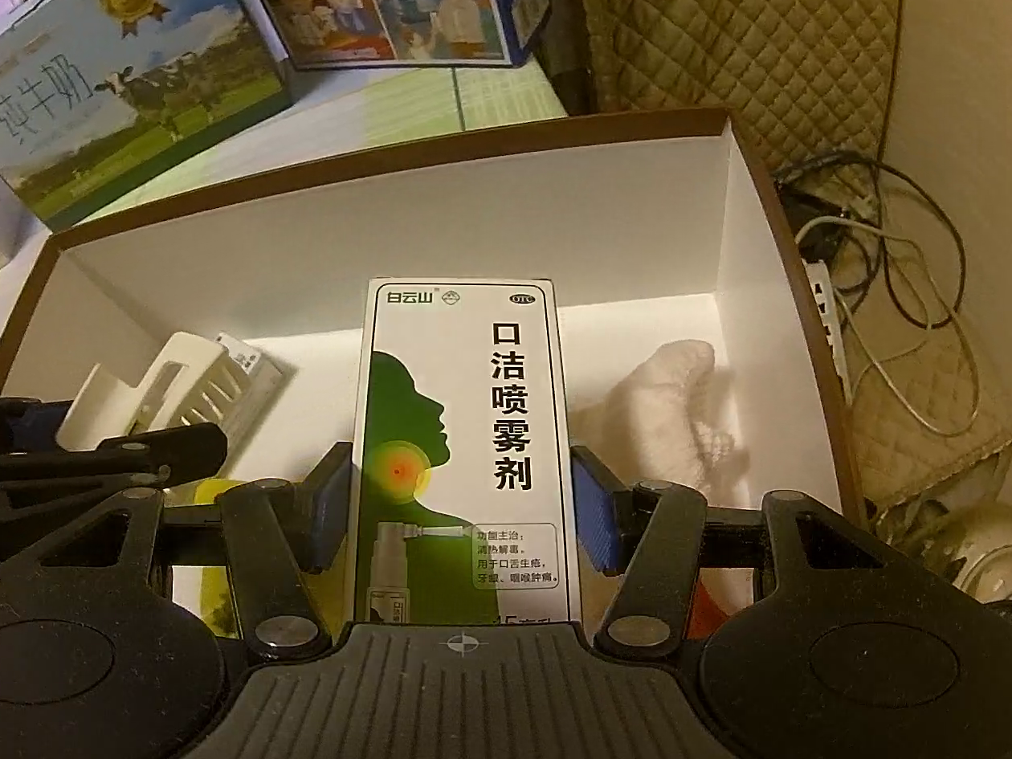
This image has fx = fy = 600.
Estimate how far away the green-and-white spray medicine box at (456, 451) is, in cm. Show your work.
Physical span ≈ 4.9 cm
Endpoints: (353, 451), (568, 451)
Span in pixels = 568 - 353 = 215 px
Depth = focal length * physical span / span in pixels = 600 * 4.9 / 215 = 13.7 cm
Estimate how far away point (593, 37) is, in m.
0.506
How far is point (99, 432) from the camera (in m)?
0.183
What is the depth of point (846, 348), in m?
0.565
